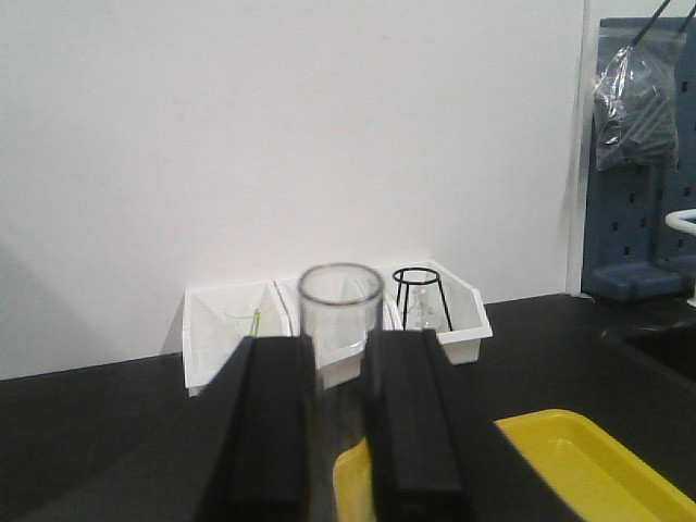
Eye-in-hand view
- Seen from the camera, does the plastic bag near (634,82) have to move closer or farther to get over to the yellow tray near (600,479)? Answer in JSON.
- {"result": "closer"}
- Is the plastic bag near (634,82) skinnier than 0.06m? Answer in JSON.
- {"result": false}
- Is the yellow tray near (600,479) closer to the camera than the blue pegboard near (636,258)? Answer closer if so, farther if not. Answer in JSON.
- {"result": "closer"}
- To get to the plastic bag near (634,82), does the yellow tray near (600,479) need to travel up or down in the frame? Answer in JSON.
- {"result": "up"}
